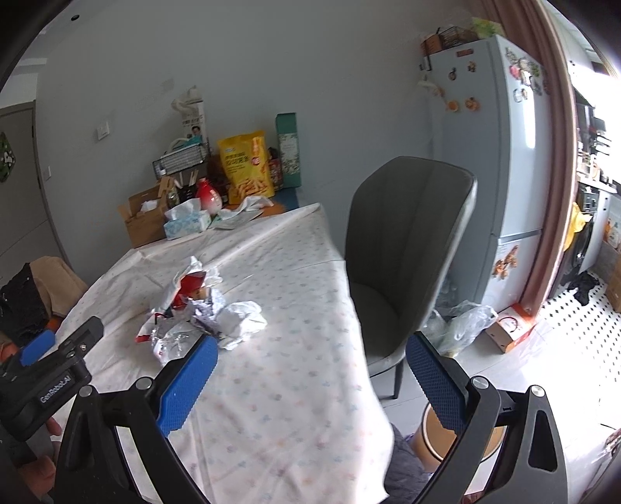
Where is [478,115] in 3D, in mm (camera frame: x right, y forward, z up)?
(686, 641, 613)

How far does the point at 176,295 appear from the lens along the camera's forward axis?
1.086 feet

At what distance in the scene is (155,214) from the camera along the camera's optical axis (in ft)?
2.180

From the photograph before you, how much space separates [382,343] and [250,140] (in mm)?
843

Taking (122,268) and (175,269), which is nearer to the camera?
(175,269)

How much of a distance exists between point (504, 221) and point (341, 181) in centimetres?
80.0

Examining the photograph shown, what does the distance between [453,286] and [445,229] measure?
82.4cm

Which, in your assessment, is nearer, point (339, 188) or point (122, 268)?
point (122, 268)

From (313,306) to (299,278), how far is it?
8.2 cm

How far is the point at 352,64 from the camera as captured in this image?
0.836 metres

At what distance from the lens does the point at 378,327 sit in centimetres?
67.0

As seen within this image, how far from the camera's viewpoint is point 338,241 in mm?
1300

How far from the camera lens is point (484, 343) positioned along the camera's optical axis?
97.2 cm

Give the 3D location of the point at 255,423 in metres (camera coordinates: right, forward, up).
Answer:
(-0.056, 0.201, -0.162)

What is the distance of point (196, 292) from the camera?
0.357m

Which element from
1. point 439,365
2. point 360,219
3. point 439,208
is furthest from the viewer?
point 360,219

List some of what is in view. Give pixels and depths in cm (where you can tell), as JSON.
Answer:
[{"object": "grey chair", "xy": [404, 252], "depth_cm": 67.7}, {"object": "round bin", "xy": [431, 446]}]

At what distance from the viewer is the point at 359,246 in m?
0.833
